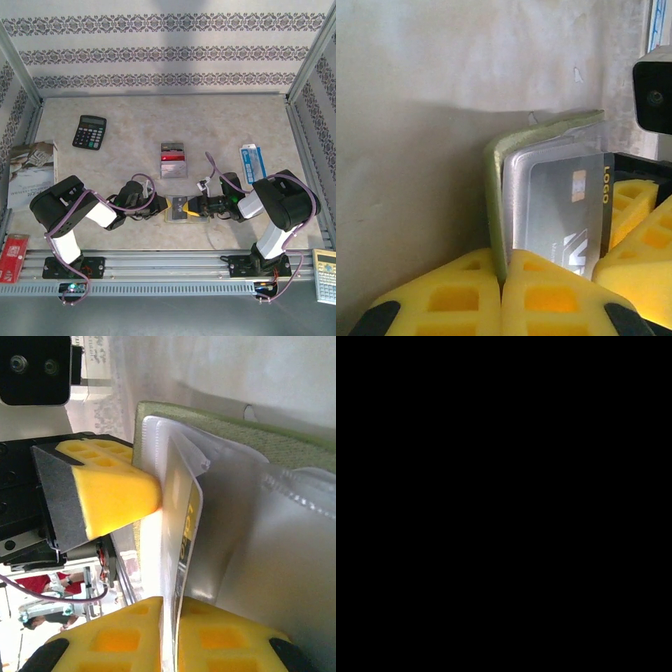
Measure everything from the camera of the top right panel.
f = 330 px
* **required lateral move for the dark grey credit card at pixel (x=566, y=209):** right
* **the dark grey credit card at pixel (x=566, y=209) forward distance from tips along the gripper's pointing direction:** 2 centimeters
